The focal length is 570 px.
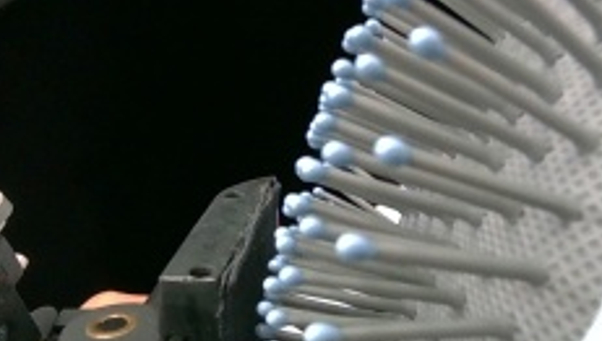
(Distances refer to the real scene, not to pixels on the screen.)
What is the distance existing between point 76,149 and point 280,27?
48.2cm

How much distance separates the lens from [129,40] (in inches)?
44.54

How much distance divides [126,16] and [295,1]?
35.3 cm

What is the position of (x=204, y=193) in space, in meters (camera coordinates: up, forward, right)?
(-0.052, 1.268, -0.205)

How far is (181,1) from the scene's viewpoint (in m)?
1.159

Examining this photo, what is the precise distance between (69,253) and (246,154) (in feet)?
1.333

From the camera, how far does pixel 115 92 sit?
1.144m

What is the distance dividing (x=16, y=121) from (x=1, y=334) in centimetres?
102.3

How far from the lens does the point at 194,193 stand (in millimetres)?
1256

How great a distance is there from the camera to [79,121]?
112.7 centimetres

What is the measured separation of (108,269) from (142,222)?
11.6cm

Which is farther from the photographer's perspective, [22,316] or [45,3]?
[45,3]

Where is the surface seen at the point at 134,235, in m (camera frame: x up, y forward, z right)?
(-0.136, 1.218, -0.340)

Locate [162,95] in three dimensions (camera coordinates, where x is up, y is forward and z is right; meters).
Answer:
(0.151, 1.183, -0.272)

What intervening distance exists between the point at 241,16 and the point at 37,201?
0.538 metres

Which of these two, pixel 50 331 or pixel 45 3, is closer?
pixel 50 331

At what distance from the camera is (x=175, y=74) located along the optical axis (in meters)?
1.186

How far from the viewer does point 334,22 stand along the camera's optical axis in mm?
1295

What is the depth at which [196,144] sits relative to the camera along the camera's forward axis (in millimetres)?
1238

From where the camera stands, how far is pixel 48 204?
1140 mm
